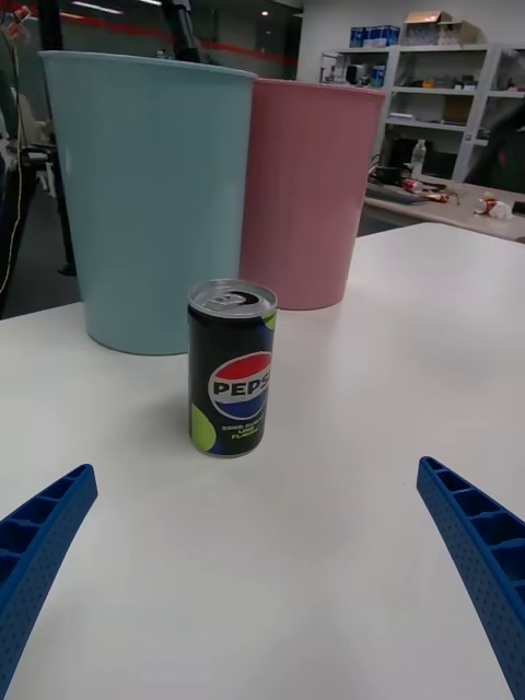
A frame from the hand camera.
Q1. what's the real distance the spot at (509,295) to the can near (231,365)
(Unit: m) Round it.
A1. Just about 0.50 m.

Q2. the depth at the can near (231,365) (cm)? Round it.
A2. Estimated at 24 cm.

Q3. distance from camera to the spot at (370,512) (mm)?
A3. Approximately 247 mm.

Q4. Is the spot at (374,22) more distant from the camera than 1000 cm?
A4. No

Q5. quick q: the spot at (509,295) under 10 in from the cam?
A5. No

